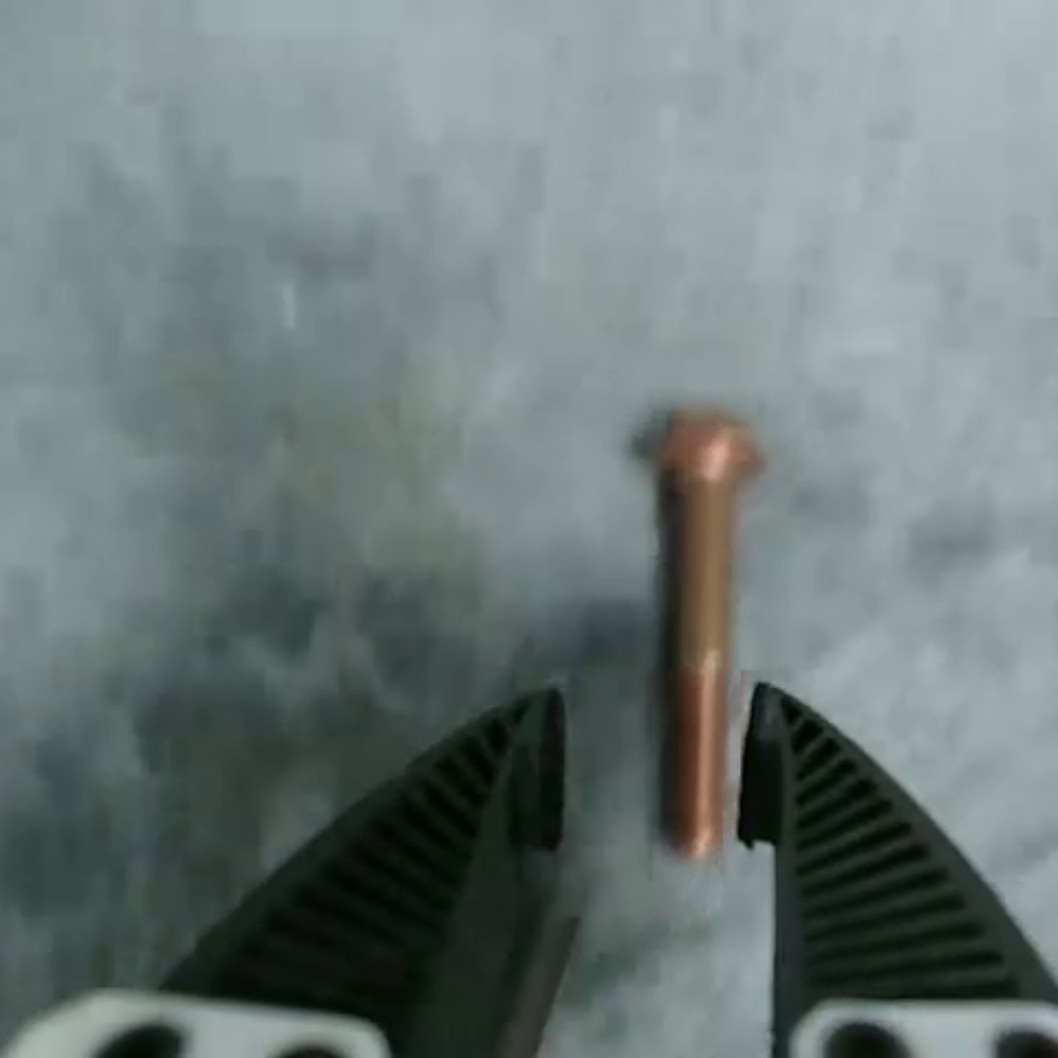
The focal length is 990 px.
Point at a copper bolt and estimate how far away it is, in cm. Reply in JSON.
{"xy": [695, 620], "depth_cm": 15.9}
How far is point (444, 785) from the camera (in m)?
0.106
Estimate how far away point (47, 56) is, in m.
0.197
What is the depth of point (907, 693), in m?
0.166
